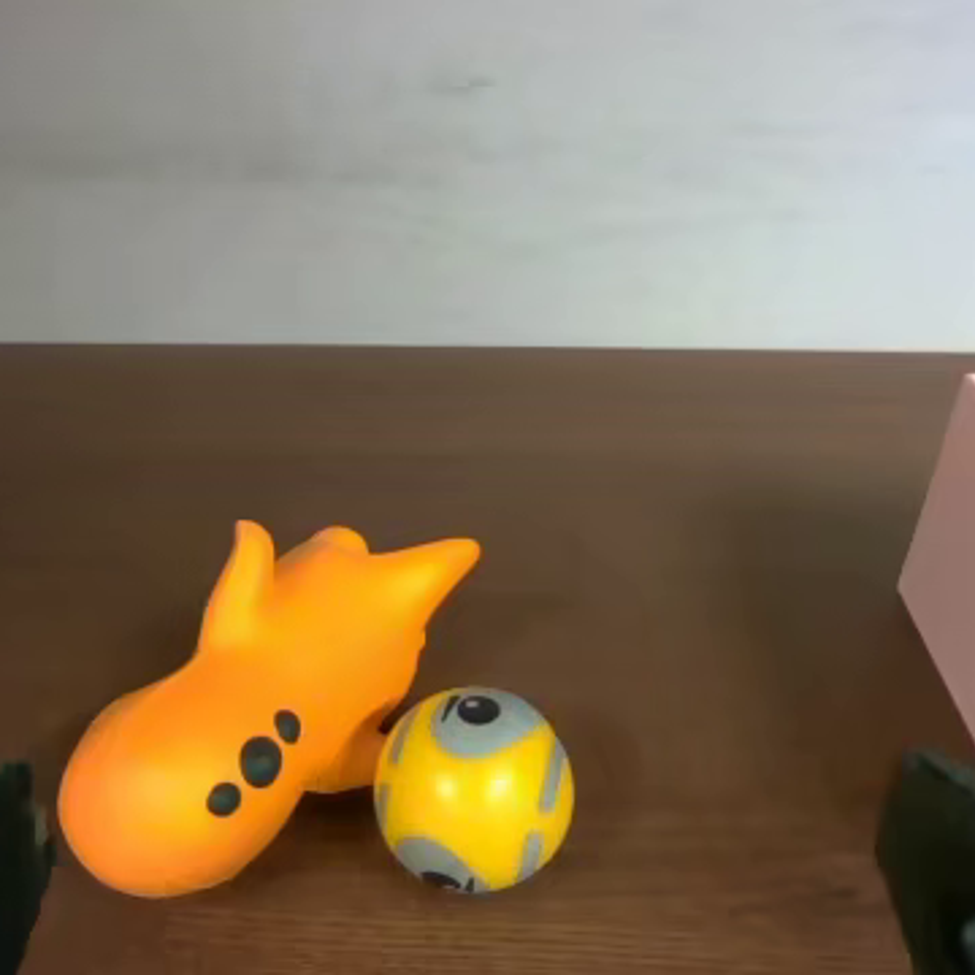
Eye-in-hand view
Give the distance from the end effector fingertips to the yellow ball at (472, 786). No need to be exact. Answer in a sentence.
The gap from the gripper tips to the yellow ball at (472, 786) is around 0.15 m.
The orange toy at (201, 756) sits on which side of the fingers, left or right? Answer in a sentence.
In the photo, the orange toy at (201, 756) is found to the left of the gripper.
If the hand keeps moving straight where it points, how far until the fingertips are level with the orange toy at (201, 756)? No need to be exact. Answer in a sentence.
The gripper's remaining advance to be level with the orange toy at (201, 756) is 0.11 m.
